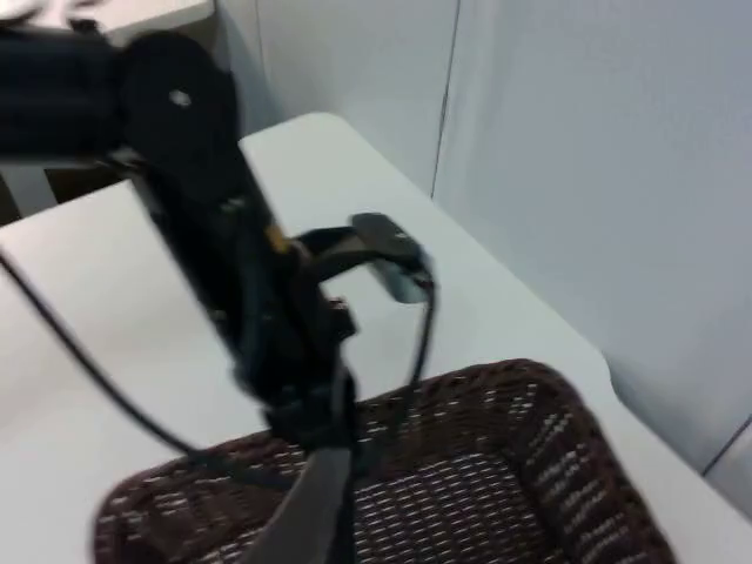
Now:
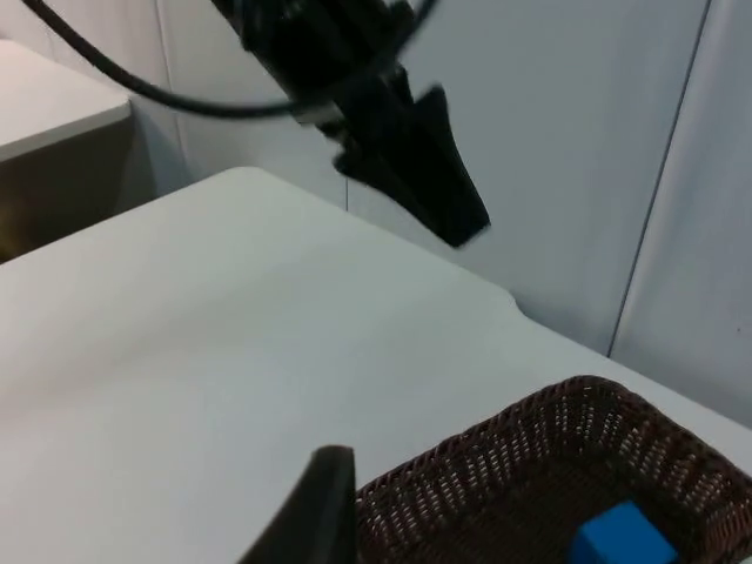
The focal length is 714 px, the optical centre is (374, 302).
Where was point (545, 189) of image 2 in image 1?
[678, 272]
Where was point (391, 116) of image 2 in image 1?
moved
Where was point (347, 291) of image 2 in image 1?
[409, 321]
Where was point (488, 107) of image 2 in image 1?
[625, 152]
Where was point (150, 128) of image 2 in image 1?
[234, 33]
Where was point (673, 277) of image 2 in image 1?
out of view
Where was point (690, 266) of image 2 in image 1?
out of view
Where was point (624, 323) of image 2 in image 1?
[739, 447]
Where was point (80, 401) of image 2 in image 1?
[88, 428]
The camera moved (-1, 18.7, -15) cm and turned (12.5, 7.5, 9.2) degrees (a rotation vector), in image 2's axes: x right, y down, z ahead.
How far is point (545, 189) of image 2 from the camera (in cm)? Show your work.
Same point in image 1: (678, 272)
Lens distortion: small
With the camera's turn undone = (678, 272) rotated by (-12.5, -7.5, -9.2) degrees = (579, 387)
Shift in y = 387 - 189 = 198 px
Pixels from centre = 387 - 302 = 85 px
Depth = (focal length * move down - pixels from centre * move ahead) / shift = (714 * 18.7 - 85 * (-15)) / 198 = (13351.8 - (-1275)) / 198 = 14626.8 / 198 = 73.9 cm
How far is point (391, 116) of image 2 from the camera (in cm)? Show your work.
Same point in image 1: it moved, so can't triangulate
Estimated depth ~ 30.9 cm
